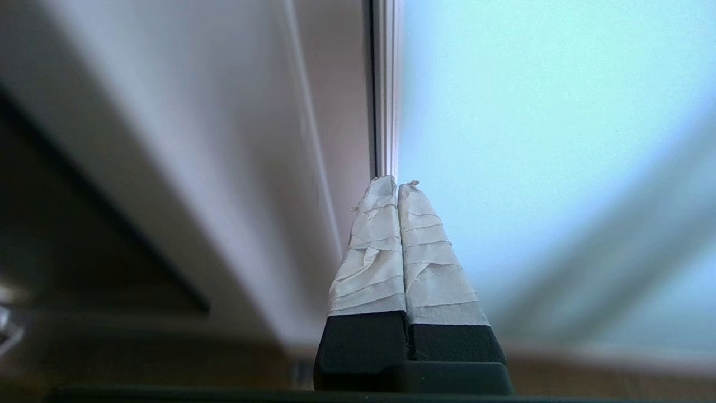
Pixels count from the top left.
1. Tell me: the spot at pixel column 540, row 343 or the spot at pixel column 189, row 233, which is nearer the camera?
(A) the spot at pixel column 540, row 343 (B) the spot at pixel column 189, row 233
(B) the spot at pixel column 189, row 233
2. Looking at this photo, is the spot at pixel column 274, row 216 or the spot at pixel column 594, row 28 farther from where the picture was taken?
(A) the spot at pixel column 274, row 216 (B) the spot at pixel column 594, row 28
(A) the spot at pixel column 274, row 216
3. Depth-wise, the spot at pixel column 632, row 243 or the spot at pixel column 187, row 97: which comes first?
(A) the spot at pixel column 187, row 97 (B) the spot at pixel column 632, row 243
(A) the spot at pixel column 187, row 97
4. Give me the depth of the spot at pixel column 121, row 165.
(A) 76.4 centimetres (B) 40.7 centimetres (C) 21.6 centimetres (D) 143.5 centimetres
(B) 40.7 centimetres
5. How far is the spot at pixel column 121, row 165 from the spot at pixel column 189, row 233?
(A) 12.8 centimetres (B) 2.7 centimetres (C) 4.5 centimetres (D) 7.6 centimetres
(A) 12.8 centimetres
